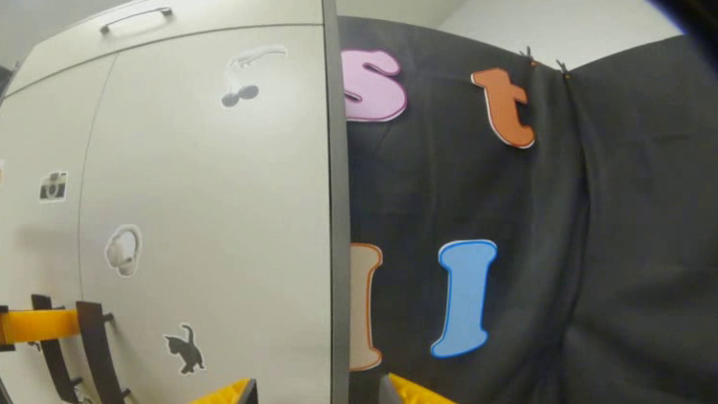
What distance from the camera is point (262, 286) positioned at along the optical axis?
24.1 cm

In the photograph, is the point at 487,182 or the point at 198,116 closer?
the point at 198,116

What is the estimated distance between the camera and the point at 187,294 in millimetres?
226

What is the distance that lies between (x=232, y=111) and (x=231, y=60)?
0.246ft

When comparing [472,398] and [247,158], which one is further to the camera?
[472,398]

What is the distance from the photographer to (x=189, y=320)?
22.2 centimetres

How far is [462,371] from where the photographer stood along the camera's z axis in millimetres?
624

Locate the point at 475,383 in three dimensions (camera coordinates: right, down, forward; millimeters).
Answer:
(326, 509, 627)

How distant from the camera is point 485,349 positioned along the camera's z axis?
633 mm

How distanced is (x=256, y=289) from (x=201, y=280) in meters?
0.05

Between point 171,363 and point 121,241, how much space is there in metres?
0.14

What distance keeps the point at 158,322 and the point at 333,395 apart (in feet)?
0.61

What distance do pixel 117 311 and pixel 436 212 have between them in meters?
0.57

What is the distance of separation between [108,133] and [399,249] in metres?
0.53

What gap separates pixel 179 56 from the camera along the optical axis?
265 millimetres

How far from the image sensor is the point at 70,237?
8.15 inches

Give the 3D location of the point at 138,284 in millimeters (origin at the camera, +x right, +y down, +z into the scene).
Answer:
(-201, 78, 217)

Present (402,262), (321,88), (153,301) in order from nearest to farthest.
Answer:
(153,301)
(321,88)
(402,262)

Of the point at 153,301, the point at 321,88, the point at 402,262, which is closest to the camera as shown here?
the point at 153,301

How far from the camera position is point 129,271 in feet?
0.71

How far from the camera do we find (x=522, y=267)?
644 millimetres

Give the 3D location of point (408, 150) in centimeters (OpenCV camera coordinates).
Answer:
(10.3, -12.2, 62.4)
